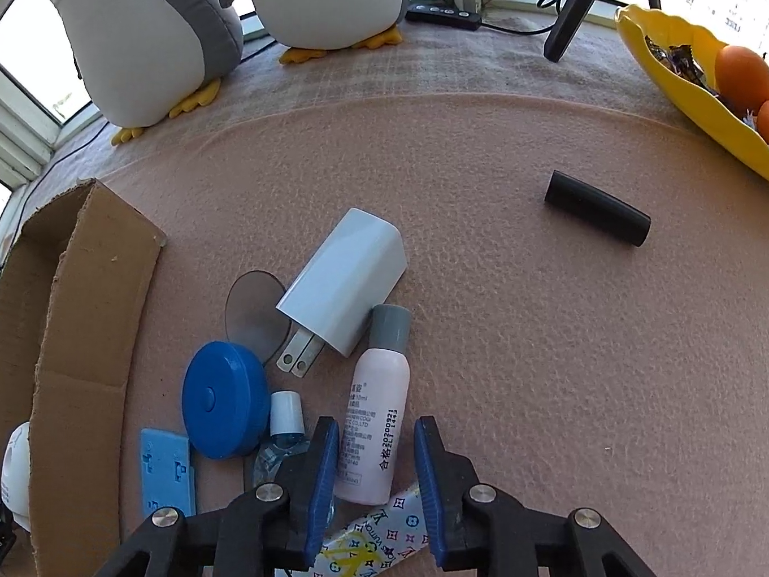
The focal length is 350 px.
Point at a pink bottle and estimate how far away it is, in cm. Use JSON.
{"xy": [372, 429], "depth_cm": 11.1}
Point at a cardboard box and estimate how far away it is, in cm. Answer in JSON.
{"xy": [89, 302], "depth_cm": 12.9}
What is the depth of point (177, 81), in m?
0.210
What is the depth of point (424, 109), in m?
0.173
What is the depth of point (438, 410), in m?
0.128
